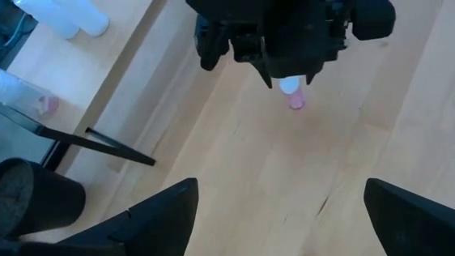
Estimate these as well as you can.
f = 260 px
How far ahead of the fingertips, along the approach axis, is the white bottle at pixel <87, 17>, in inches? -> 10.4 inches
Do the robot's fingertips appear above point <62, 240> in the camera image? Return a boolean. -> true
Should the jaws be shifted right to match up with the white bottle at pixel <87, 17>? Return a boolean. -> false
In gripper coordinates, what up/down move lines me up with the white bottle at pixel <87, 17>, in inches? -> 3.9 inches up
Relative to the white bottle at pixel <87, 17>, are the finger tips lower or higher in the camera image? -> lower
